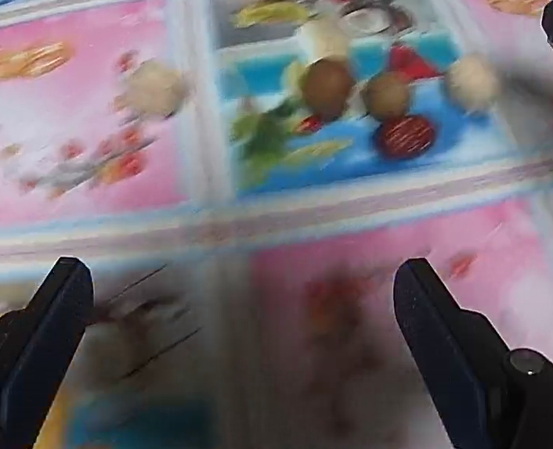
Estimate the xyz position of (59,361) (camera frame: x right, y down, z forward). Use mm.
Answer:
(-44, 30, 91)

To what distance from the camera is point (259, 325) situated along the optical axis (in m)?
0.171

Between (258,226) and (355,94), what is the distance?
78mm

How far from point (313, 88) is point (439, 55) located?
0.081 meters

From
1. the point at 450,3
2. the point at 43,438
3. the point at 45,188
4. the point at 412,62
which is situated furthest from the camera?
the point at 450,3

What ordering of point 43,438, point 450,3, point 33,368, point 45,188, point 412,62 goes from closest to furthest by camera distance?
1. point 33,368
2. point 43,438
3. point 45,188
4. point 412,62
5. point 450,3

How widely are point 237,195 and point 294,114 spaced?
0.152ft

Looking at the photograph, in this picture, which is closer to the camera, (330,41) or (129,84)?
(129,84)

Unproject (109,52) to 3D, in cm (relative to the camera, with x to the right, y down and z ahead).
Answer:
(-8.4, -8.4, 21.9)

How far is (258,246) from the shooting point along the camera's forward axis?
0.601ft

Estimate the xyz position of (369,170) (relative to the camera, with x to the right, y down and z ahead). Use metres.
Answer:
(0.039, -0.022, 0.198)

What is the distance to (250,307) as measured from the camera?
0.569ft

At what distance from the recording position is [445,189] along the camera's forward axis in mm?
195

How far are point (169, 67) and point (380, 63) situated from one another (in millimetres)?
101

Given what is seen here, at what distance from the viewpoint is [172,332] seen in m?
0.168

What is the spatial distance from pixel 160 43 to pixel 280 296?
0.452 ft

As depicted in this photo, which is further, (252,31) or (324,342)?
(252,31)

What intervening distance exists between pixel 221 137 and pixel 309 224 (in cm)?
5.3

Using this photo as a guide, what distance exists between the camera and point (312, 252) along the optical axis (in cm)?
18.3

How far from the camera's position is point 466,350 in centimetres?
8.4

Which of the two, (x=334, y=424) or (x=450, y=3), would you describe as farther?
(x=450, y=3)

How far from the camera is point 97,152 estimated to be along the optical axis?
0.197 metres

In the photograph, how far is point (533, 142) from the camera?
20.6 cm
